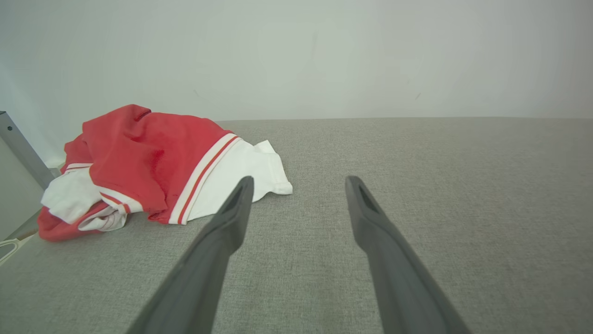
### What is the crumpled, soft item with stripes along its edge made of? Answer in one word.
Fabric

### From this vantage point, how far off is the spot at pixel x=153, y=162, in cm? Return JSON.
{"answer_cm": 25.8}

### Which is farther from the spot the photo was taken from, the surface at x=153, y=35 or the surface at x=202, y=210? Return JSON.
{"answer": "surface at x=153, y=35"}

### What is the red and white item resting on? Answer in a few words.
A flat grey surface

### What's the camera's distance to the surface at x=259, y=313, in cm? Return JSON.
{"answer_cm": 17.1}

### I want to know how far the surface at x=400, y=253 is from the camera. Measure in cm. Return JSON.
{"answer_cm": 7.4}

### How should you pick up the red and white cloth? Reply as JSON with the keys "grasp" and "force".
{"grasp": "pinch a raised fold of the fabric between both fingers", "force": "gentle but firm enough that it doesn't slip"}

